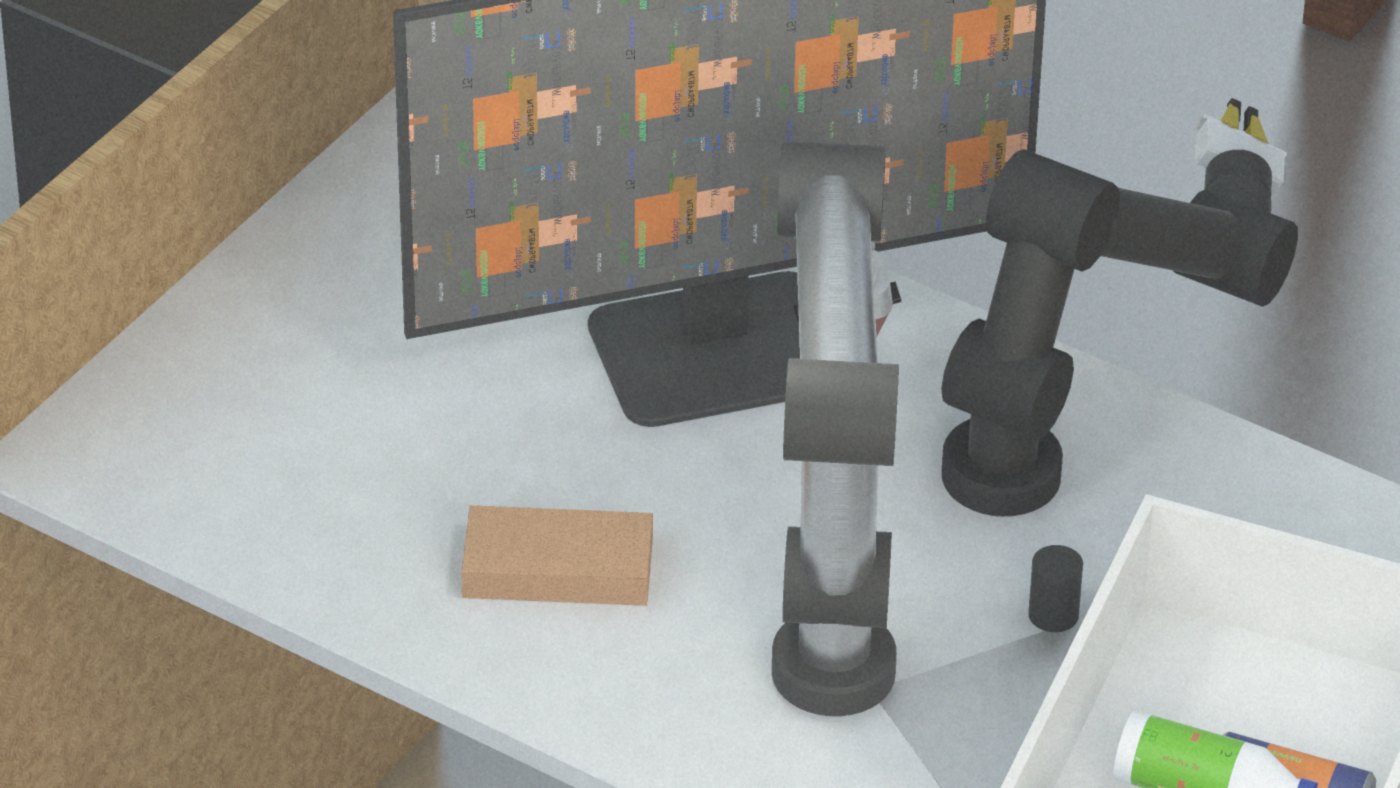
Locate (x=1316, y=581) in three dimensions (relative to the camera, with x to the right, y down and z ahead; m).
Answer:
(0.532, 0.162, 4.541)

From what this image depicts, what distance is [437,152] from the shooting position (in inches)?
181.93

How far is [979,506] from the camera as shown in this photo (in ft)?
15.46

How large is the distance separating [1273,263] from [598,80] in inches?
25.75

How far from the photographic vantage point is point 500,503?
4.73 meters

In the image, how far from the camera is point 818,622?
4477 millimetres

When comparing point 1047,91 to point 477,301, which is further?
point 1047,91

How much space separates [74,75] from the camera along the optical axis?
609.1cm

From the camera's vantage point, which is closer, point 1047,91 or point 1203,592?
point 1203,592

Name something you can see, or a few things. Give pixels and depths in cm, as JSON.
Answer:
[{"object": "cylinder", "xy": [1055, 588], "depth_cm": 457.3}]

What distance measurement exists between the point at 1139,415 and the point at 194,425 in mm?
864

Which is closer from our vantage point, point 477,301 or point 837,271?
point 837,271

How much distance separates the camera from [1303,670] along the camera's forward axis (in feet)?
15.00

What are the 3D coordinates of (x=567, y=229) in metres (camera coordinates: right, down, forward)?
(-0.119, -0.148, 4.724)

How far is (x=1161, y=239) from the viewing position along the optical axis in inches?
184.75

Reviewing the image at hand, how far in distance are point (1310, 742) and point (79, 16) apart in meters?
2.12

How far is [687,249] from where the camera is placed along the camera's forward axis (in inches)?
188.26

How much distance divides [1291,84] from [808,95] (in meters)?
2.08
